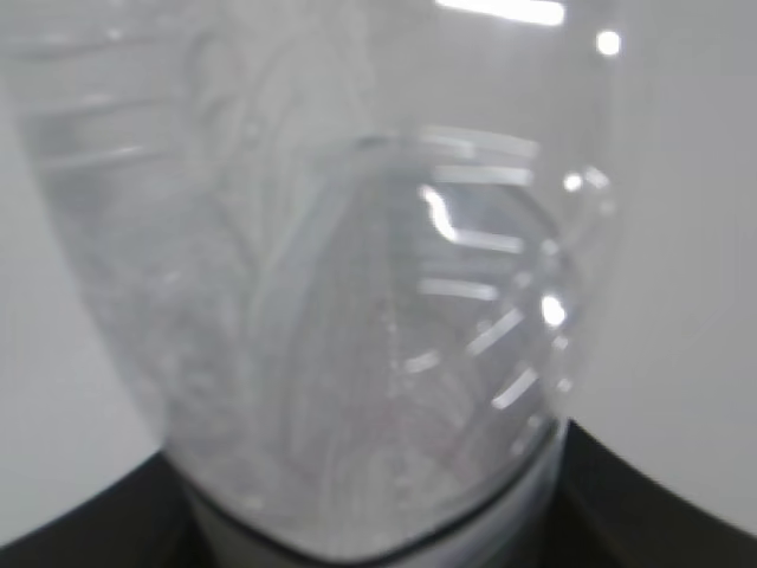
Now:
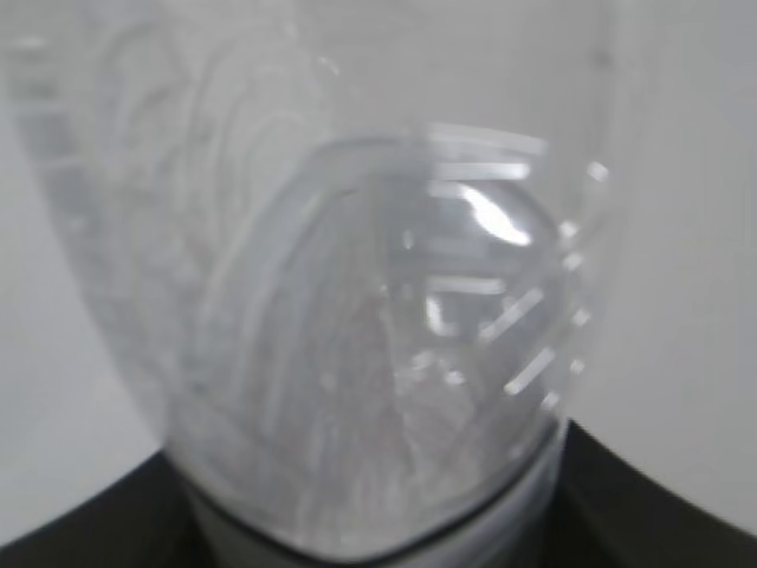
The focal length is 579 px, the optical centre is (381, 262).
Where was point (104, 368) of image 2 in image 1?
[83, 339]
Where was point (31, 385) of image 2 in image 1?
[8, 348]
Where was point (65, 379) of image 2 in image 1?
[43, 346]
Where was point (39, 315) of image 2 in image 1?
[24, 278]
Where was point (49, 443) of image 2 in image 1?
[20, 409]
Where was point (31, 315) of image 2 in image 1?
[16, 277]
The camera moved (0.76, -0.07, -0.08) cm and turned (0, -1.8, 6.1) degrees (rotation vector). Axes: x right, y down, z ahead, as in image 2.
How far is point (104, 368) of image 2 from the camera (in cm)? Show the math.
Same point in image 1: (83, 339)
Lens distortion: small
With the camera's turn undone = (83, 339) rotated by (0, 1.8, -6.1) degrees = (115, 368)
Disparity in x = 115 − 104 = 11 px
Pixels from centre = 115 − 381 = -266 px
Depth = (focal length × move right − pixels from centre × move ahead) ÷ disparity = (579 × 0.76 − (-266) × (-0.08)) ÷ 11 = (440.04 − 21.28) ÷ 11 = 418.76 ÷ 11 = 38.1 cm
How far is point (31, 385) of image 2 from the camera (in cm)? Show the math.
Same point in image 1: (8, 348)
Lens distortion: small
With the camera's turn undone = (8, 348) rotated by (0, 1.8, -6.1) degrees = (44, 384)
Disparity in x = 44 − 31 = 13 px
Pixels from centre = 44 − 381 = -337 px
Depth = (focal length × move right − pixels from centre × move ahead) ÷ disparity = (579 × 0.76 − (-337) × (-0.08)) ÷ 13 = (440.04 − 26.96) ÷ 13 = 413.08 ÷ 13 = 31.8 cm
